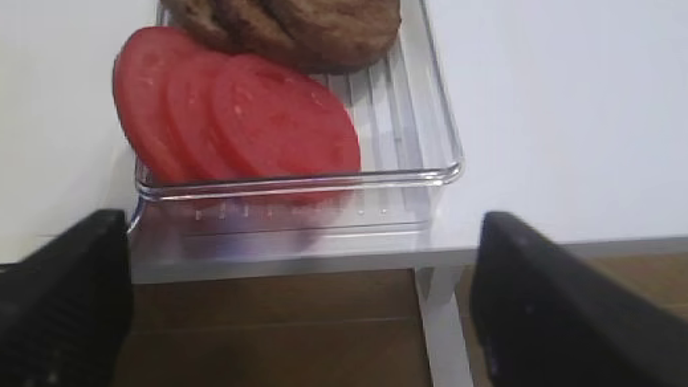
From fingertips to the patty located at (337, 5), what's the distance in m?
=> 0.217 m.
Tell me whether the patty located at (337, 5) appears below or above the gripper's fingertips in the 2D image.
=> Above.
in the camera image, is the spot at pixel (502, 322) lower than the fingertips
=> Yes.
